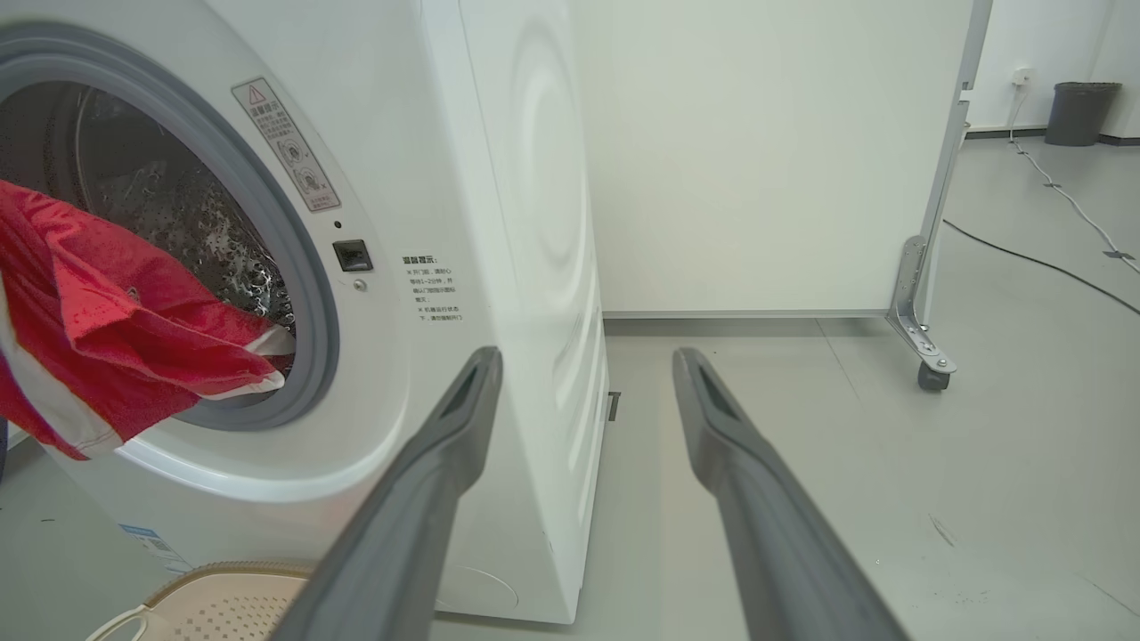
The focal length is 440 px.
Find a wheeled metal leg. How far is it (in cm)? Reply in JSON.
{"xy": [936, 368], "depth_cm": 74.1}
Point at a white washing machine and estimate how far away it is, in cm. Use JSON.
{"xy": [330, 143], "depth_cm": 23.8}
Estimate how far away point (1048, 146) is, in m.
2.065
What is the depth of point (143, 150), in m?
0.388
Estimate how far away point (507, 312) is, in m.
0.306
